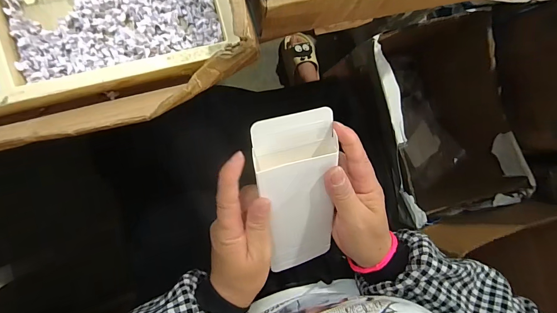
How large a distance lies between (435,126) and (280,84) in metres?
0.465

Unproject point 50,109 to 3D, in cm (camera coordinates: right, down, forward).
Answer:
(-17.6, -3.6, 24.5)

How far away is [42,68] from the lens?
8.89 inches

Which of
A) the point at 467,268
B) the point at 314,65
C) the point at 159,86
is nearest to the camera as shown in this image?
the point at 159,86

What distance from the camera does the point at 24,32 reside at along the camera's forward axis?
226 millimetres

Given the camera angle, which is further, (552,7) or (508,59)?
(508,59)

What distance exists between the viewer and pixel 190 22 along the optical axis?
0.802 ft

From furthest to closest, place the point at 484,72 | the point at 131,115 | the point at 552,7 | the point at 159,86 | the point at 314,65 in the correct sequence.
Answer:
the point at 314,65, the point at 484,72, the point at 552,7, the point at 159,86, the point at 131,115

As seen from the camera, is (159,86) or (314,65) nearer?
(159,86)

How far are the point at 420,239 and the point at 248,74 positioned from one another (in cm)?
79.7

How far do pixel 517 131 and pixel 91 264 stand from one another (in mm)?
1340

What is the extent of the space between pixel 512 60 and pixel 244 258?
795mm

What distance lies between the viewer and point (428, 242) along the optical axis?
1.014 feet

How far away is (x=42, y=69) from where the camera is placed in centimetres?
22.6

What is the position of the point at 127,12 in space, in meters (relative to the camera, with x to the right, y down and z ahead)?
(-0.113, -0.108, 0.237)

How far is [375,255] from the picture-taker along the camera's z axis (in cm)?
29.4

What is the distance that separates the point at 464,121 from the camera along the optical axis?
2.666 ft

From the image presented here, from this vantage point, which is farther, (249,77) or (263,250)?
(249,77)

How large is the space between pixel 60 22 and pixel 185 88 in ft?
0.343

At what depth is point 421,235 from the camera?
0.323m

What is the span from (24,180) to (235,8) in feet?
3.795

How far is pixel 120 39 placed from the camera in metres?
0.235

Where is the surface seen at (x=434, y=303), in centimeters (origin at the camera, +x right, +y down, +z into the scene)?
(14.4, 13.5, 29.7)
